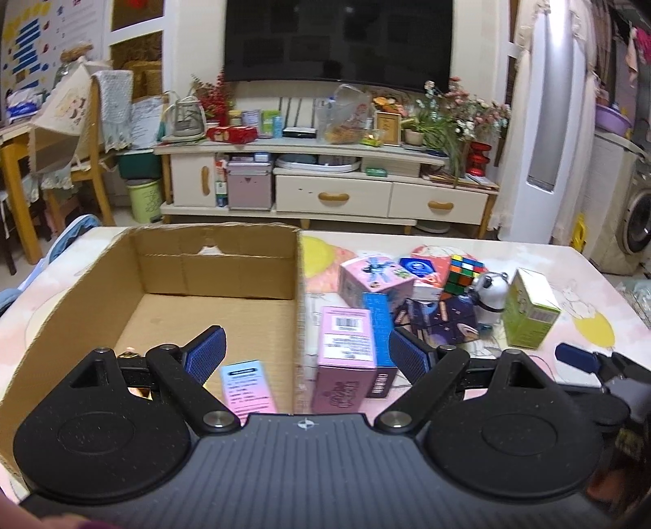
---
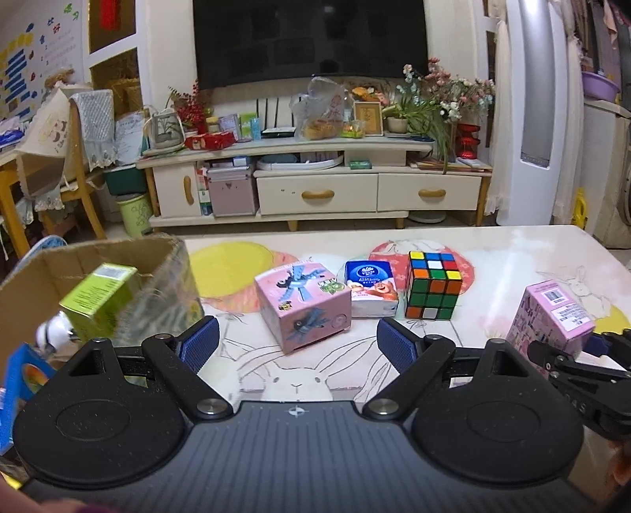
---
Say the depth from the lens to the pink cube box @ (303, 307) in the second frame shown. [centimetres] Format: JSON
{"estimate_cm": 21.5}
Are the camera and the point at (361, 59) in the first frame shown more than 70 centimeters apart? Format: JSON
{"estimate": true}
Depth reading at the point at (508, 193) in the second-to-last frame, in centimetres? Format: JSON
{"estimate_cm": 118.4}
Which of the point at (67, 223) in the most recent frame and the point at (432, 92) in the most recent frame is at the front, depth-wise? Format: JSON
{"estimate": "point at (432, 92) in the most recent frame"}
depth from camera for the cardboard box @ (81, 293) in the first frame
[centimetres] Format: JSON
{"estimate_cm": 21.3}
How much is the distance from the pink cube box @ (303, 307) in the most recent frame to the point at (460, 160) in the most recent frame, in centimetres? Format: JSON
{"estimate_cm": 132.4}
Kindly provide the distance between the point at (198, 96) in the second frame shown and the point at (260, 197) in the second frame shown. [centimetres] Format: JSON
{"estimate_cm": 62.7}
